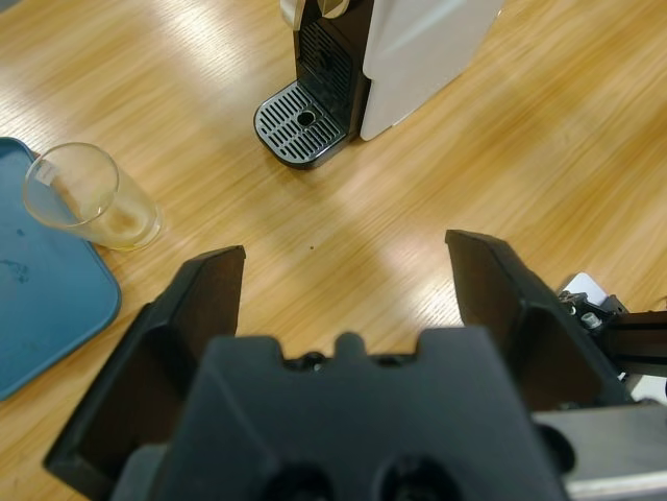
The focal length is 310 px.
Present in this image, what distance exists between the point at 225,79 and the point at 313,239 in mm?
216

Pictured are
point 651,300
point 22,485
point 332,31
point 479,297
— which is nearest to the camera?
point 479,297

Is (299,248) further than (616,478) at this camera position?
Yes

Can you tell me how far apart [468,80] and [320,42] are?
225 millimetres

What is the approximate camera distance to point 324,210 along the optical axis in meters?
0.340

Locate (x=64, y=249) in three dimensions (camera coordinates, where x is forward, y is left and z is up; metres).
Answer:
(0.305, 0.276, 0.021)

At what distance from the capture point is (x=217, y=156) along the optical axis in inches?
13.37

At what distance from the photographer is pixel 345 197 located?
345 millimetres

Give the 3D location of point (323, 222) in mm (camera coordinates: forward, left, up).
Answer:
(337, 18, 52)

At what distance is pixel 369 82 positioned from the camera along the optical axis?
0.272 metres

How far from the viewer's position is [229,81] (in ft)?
1.173

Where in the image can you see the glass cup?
(89,195)

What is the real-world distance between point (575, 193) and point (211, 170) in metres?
0.429

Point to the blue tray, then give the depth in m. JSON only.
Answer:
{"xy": [43, 303], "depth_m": 0.294}

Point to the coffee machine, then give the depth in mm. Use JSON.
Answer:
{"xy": [392, 53], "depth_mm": 244}

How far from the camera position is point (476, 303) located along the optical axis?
10.2 centimetres

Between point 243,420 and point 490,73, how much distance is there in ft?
1.614

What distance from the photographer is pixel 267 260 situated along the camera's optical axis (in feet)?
1.062

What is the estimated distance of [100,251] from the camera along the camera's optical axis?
0.309 metres

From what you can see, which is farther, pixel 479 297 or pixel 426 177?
pixel 426 177
